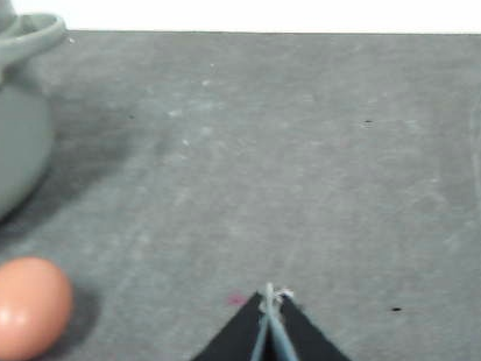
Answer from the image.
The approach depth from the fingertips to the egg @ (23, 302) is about 4.0 inches.
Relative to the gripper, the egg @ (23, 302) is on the left.
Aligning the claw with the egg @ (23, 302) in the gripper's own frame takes 4.7 inches left and 2.5 inches down.
